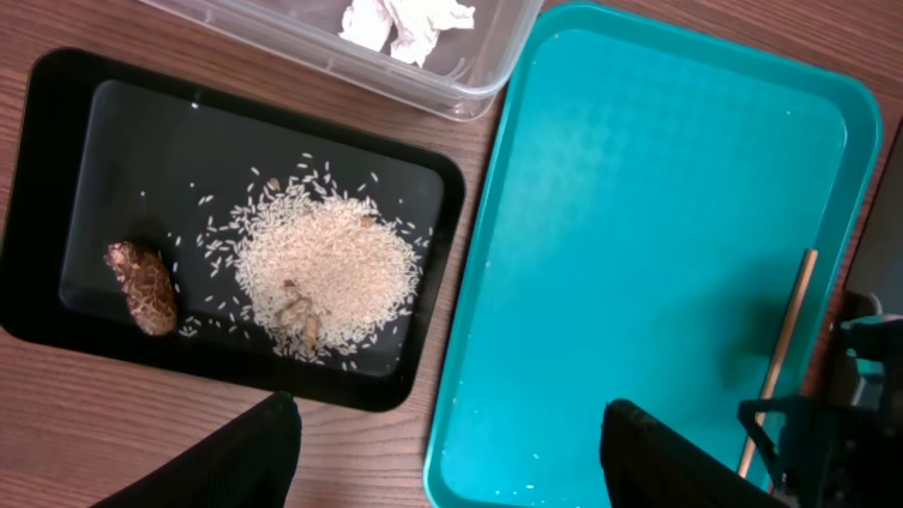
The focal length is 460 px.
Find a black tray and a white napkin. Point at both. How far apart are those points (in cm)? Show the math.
Black tray: pixel (98, 155), depth ≈ 31.1 cm
White napkin: pixel (402, 21), depth ≈ 29.1 cm
Offset in the image plane ≈ 22.7 cm
Depth offset = 31.1 − 29.1 = 2.0 cm
Total distance = √(offset in the image plane² + depth offset²) = √(22.7² + 2.0²) = 22.8 cm
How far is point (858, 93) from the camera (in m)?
0.360
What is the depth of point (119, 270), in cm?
30.1
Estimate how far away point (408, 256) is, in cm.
34.6
